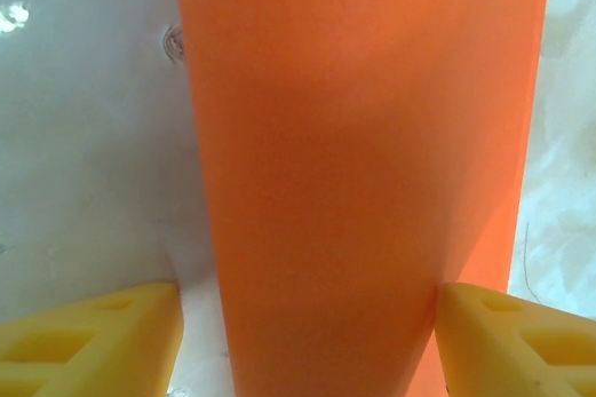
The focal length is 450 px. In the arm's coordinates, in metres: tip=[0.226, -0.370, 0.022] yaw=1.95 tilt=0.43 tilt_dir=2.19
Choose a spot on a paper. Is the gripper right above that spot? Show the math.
Paper: at (357, 122)
Going straight down, the gripper lands at: (307, 302)
Offset right in the image ~ 0.008 m
Offset up in the image ~ 0.039 m
Image right, in the arm's axes = (cos(yaw), sin(yaw)) = (cos(1.95), sin(1.95)) = (-0.370, 0.929)
Image up, in the arm's axes = (-sin(yaw), cos(yaw)) = (-0.929, -0.370)
Move = offset right * image right + offset up * image up = 0.008 * (-0.370, 0.929) + 0.039 * (-0.929, -0.370) = (-0.039, -0.007) m
Target = tip + move = (0.226, -0.370) + (-0.039, -0.007) = (0.187, -0.377) m
Length of the move = sqrt((-0.039)**2 + (-0.007)**2) = 0.040 m
Lined up (within 0.02 m)? 0.040 >= 0.02, so no
